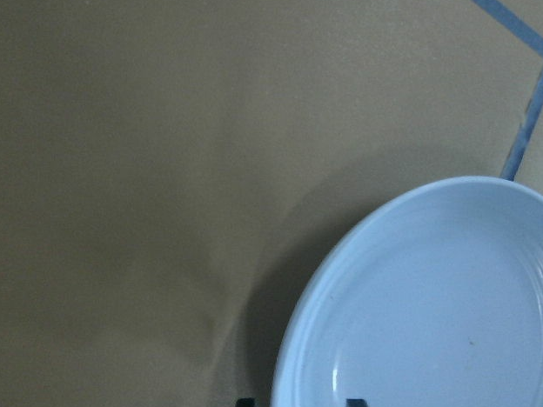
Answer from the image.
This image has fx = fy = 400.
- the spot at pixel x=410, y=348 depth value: 0.21 meters
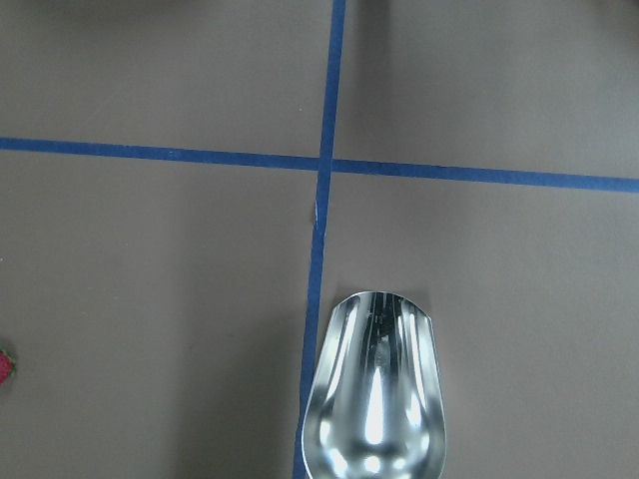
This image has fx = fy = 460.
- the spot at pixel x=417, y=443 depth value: 0.33 meters
